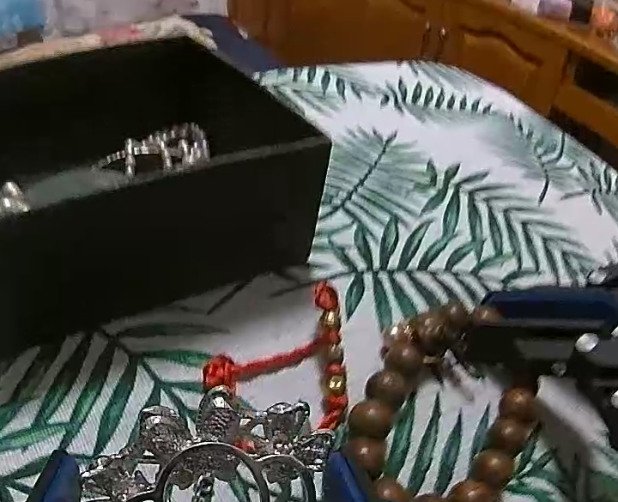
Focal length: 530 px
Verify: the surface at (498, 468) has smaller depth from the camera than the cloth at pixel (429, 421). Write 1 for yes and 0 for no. 1
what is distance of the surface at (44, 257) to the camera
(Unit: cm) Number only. 14.1
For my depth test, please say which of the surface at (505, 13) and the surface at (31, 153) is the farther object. surface at (505, 13)
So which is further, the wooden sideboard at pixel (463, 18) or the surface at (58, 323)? wooden sideboard at pixel (463, 18)
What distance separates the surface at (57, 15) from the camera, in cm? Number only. 173.0
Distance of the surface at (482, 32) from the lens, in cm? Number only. 125.6
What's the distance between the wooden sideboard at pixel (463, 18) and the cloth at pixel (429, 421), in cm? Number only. 136.9
